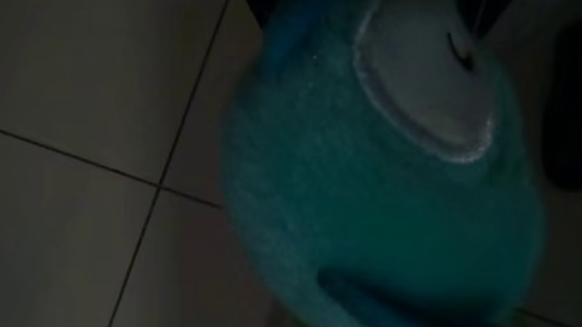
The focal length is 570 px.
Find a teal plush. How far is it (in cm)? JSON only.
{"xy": [377, 170], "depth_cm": 6.5}
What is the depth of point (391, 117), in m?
0.065
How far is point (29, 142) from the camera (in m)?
0.661
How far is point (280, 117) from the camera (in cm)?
6.9
